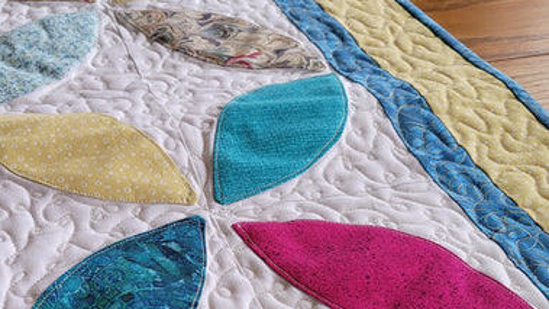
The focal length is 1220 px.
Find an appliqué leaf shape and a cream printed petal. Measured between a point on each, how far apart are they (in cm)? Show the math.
Appliqué leaf shape: at (80, 154), depth ≈ 59.3 cm
Cream printed petal: at (222, 39), depth ≈ 68.8 cm
Offset across the image ≈ 10.3 cm
Depth offset = 68.8 − 59.3 = 9.5 cm
Distance = √(offset across the image² + depth offset²) = √(10.3² + 9.5²) = 14.0 cm
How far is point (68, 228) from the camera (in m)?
0.555
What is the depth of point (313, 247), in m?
0.542
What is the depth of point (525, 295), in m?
0.523
